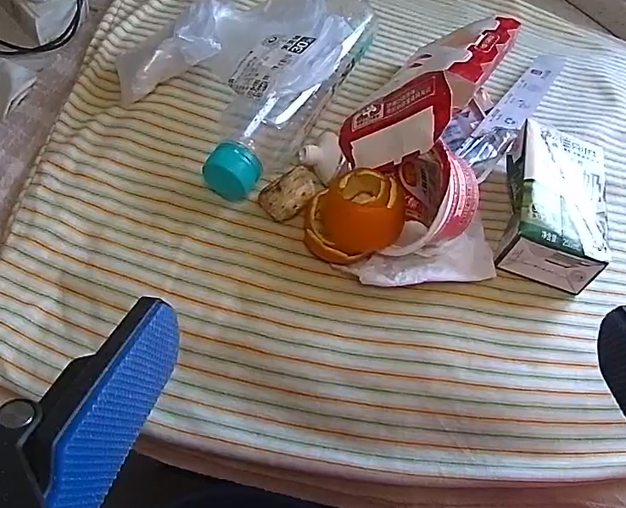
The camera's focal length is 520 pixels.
Q: Tell me if the crumpled tissue at (433,265) is nearer to the camera than 60 cm. True or false?
A: True
Q: How much distance separates the camera from the orange peel at (356,222)? Answer in centimeters. A rough figure will do.
A: I'd estimate 28 cm.
Q: From where this photo was taken, how far away is the red paper wrapper at (441,82)? Answer in centimeters. A rough figure will do.
A: Depth: 26 cm.
Q: what is distance of the green milk carton at (556,205) to the camera
Answer in centimeters. A rough figure will do.
A: It's roughly 29 cm from the lens.
Q: How far apart are the striped towel at (297,363) and the red-and-white yogurt cup at (449,197) in real space, point to point? Answer in centimeters. A rough figure will do.
A: They're about 12 cm apart.
Q: Tell me the distance between the red paper wrapper at (441,82) and the green milk carton at (556,205). Answer in centimeters. A rough figure will do.
A: approx 11 cm
